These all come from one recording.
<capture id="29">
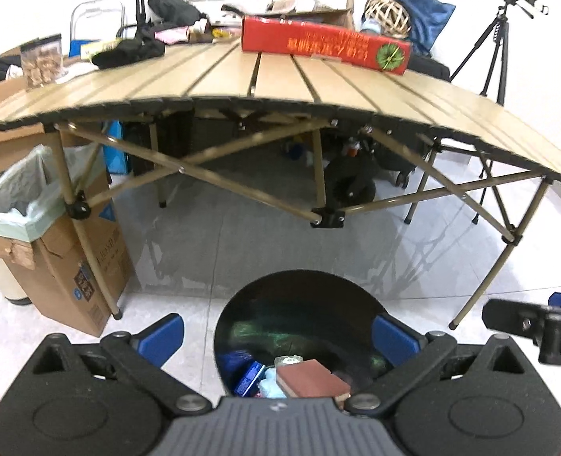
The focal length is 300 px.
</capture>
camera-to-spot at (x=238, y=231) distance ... 86.0cm
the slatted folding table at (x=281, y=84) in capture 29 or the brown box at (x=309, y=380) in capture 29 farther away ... the brown box
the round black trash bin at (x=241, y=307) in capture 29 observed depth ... 36.9cm
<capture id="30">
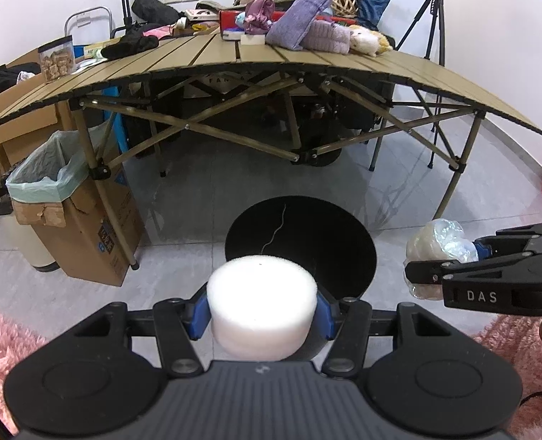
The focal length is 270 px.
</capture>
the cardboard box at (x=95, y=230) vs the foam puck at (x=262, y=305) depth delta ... 37.0cm
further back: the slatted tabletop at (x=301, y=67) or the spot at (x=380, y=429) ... the slatted tabletop at (x=301, y=67)
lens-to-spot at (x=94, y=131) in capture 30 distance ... 49.0cm
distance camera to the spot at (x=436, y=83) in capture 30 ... 33.9cm
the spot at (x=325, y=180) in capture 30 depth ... 96.2cm
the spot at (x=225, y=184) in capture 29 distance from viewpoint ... 37.7cm
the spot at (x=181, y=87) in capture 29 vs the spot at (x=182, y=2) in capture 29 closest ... the spot at (x=181, y=87) in capture 29
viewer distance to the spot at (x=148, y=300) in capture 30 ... 58.1cm
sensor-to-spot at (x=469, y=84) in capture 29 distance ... 122.0cm
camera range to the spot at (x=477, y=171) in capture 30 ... 114.7cm
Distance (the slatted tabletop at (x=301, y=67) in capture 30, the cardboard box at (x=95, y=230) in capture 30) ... 50.7cm
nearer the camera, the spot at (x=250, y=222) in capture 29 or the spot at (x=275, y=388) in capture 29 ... the spot at (x=275, y=388) in capture 29
